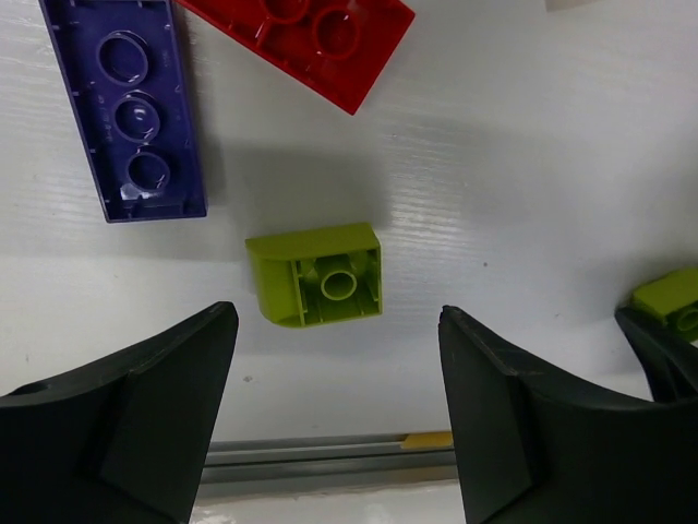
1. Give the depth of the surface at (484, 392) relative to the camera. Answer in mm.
95 mm.
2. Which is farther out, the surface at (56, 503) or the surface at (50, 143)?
The surface at (50, 143).
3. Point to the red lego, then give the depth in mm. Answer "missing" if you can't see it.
(311, 37), 113 mm
